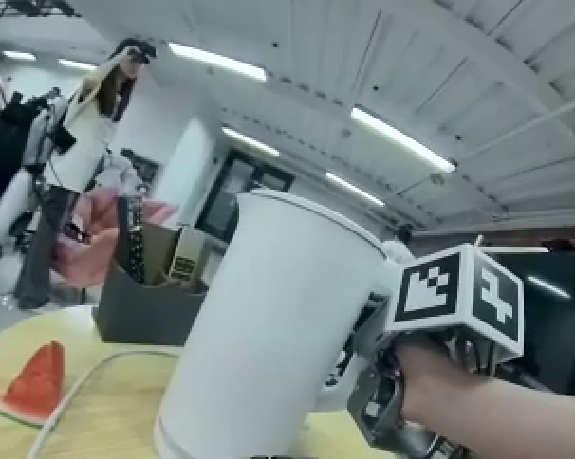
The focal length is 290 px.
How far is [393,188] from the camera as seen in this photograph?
5.513 meters

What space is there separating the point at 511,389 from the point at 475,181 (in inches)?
166.63

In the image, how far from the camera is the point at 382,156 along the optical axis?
4562 mm

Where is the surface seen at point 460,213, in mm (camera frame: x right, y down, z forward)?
(2944, -401, 4709)

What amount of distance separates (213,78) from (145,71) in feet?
4.634

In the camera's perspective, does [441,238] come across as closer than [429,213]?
Yes

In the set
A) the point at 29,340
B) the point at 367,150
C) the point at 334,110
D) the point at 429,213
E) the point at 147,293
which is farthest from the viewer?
the point at 429,213

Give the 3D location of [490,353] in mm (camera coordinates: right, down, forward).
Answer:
(143, 76, 163)

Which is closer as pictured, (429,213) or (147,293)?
(147,293)

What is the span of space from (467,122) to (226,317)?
132.03 inches

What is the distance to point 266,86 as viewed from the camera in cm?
395.0

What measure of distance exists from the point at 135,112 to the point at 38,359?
18.512 ft

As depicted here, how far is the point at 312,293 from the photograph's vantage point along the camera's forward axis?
203mm

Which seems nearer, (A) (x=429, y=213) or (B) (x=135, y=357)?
(B) (x=135, y=357)

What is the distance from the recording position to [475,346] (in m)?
0.172

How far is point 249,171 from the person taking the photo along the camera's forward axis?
5670mm

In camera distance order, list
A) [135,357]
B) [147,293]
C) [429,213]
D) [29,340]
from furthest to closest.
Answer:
[429,213] > [147,293] > [135,357] > [29,340]

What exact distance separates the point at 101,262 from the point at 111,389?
1.507 metres

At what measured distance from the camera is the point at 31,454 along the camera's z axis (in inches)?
4.67

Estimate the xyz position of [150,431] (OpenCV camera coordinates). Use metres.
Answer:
(-0.135, 0.189, 0.212)

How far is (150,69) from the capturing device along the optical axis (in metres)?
4.751

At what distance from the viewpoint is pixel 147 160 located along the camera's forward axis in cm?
482.9

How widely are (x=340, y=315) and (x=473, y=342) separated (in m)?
0.099
